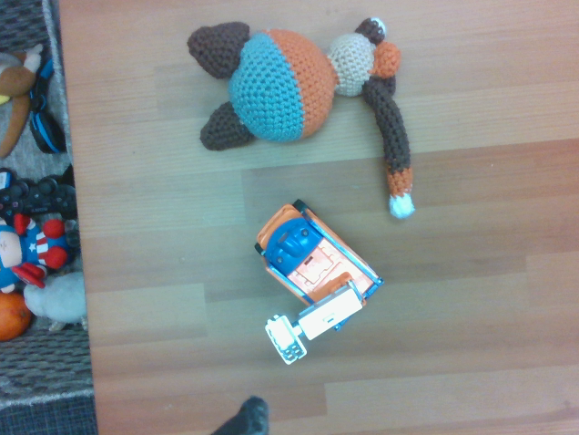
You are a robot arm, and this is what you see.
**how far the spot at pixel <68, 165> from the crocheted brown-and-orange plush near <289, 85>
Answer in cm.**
Approximately 59.0 cm.

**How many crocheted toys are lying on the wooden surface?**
One

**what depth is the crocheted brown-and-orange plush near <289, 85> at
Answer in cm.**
Close to 37.7 cm.

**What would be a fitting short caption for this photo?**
Toys on a wooden surface beside a bin

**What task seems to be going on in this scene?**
A gripper seems to be sorting or tidying up toys.

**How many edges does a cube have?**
Twelve

